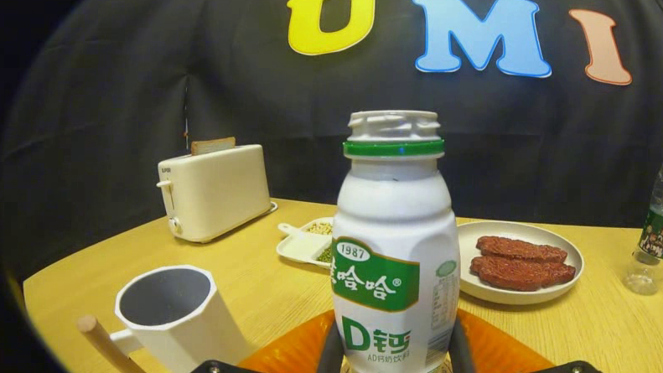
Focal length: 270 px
The distance from the small white tray seen at (307,242) to the orange mat seen at (503,349) is 40.1 centimeters.
The depth of the plate seen at (520,261) is 27.1 centimeters.
From the viewpoint of this photo, the orange mat seen at (503,349) is 7.5 centimeters away.
The small white tray seen at (307,242) is at a depth of 46.0 centimeters.
Along the viewing axis, pixel (253,114) lies beyond pixel (345,97) by 17.5 centimeters.
